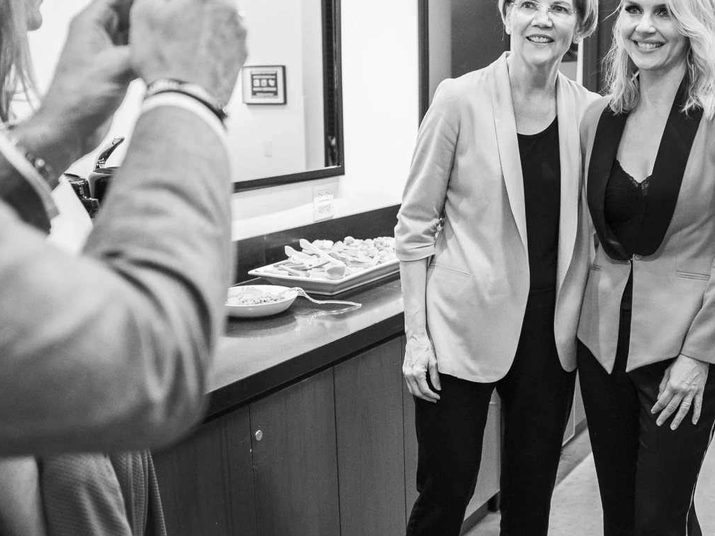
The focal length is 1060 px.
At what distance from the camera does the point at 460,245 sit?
8.02 feet

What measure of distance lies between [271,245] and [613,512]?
4.53ft

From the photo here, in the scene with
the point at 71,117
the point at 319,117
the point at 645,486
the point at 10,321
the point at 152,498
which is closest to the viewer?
the point at 10,321

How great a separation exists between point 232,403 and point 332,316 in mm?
631

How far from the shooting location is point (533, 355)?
7.95 feet

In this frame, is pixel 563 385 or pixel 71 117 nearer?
pixel 71 117

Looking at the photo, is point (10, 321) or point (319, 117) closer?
point (10, 321)

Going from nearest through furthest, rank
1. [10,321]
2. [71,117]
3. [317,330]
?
[10,321] < [71,117] < [317,330]

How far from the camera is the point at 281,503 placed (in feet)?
8.18

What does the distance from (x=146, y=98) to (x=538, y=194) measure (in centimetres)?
178

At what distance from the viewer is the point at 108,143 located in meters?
2.78

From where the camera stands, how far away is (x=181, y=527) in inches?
85.8

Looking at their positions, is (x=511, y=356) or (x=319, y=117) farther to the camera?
(x=319, y=117)

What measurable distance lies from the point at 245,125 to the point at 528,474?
144 centimetres

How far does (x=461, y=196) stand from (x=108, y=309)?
6.25 ft

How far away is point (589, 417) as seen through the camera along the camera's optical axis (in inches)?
94.3

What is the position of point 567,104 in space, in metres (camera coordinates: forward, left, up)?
(2.48, -0.49, 0.39)

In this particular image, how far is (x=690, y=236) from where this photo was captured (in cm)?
222

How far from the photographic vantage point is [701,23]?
2.22 metres

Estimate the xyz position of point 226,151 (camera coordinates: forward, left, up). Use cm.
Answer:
(71, 9, 8)

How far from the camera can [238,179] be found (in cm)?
325

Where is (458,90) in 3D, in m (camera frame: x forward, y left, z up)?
(2.44, -0.23, 0.41)

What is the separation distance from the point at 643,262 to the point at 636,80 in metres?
0.42
